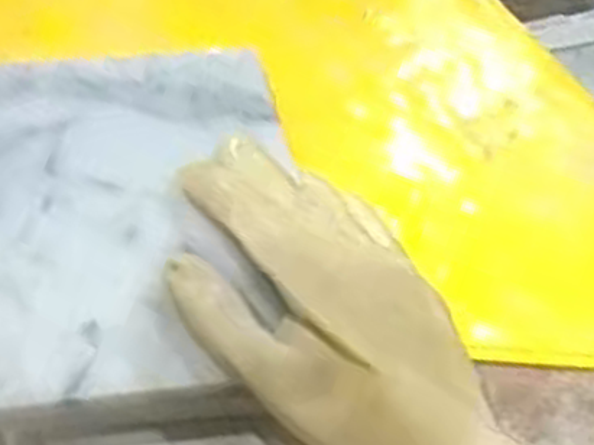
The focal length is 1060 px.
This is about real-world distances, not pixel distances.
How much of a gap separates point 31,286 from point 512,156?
0.241 metres

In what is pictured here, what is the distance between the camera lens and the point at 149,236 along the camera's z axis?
1.407 feet

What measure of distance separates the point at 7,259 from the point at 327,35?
23.1cm

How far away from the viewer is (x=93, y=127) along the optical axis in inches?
18.75

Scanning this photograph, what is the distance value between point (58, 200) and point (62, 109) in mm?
61

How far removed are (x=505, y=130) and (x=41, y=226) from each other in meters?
0.233

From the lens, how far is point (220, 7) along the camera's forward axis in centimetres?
58.1

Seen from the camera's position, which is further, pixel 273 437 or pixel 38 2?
pixel 38 2

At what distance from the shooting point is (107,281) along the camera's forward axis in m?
0.409

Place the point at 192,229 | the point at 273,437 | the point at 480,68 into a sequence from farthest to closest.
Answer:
the point at 480,68 → the point at 192,229 → the point at 273,437

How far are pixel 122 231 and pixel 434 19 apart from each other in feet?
0.810

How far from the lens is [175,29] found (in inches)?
22.27

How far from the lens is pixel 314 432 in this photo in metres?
0.348

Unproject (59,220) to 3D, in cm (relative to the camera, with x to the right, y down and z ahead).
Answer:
(-9.8, -0.1, 43.2)

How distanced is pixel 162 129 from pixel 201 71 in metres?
0.047

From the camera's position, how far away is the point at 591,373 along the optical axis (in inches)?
16.84

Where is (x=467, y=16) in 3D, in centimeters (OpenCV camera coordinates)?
(9.4, -11.4, 59.7)

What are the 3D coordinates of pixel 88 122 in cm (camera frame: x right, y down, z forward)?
(-9.5, -4.6, 47.8)

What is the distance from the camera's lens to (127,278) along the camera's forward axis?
41.1 centimetres

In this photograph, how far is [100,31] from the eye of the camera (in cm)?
56.1

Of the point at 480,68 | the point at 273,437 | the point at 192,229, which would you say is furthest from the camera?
the point at 480,68

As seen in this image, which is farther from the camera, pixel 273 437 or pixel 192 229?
pixel 192 229
